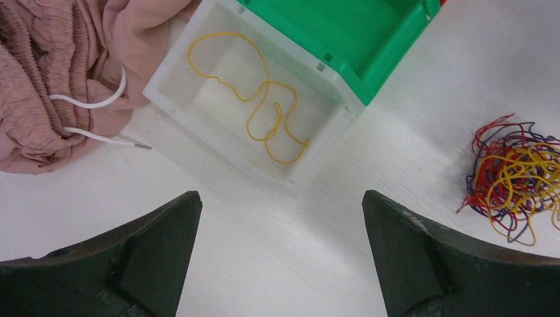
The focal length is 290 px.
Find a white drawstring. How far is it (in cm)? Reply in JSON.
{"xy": [55, 97], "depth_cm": 30.1}
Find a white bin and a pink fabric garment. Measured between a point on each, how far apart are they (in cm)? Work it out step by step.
White bin: at (201, 104), depth ≈ 33.9 cm
Pink fabric garment: at (88, 36), depth ≈ 31.4 cm
Gap across the image ≈ 13.9 cm
Depth gap = 33.9 - 31.4 = 2.5 cm
Straight-line distance = sqrt(gap across the image^2 + depth gap^2) = sqrt(13.9^2 + 2.5^2) = 14.1 cm
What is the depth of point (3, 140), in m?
0.286
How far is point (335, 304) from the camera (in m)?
0.338
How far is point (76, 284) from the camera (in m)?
0.060
